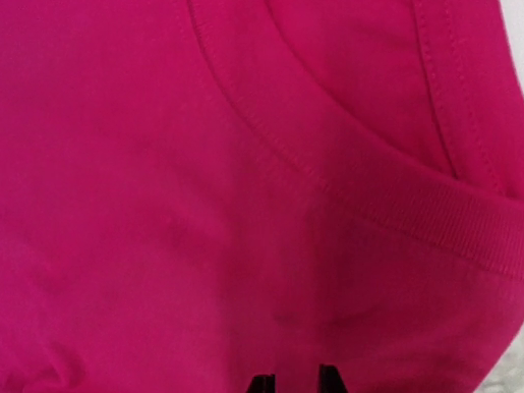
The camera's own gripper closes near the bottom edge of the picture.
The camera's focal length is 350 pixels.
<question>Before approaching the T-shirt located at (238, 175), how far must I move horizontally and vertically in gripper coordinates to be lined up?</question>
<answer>left: 1.4 centimetres, then up: 4.9 centimetres</answer>
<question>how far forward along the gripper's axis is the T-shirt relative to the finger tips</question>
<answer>4.3 centimetres</answer>
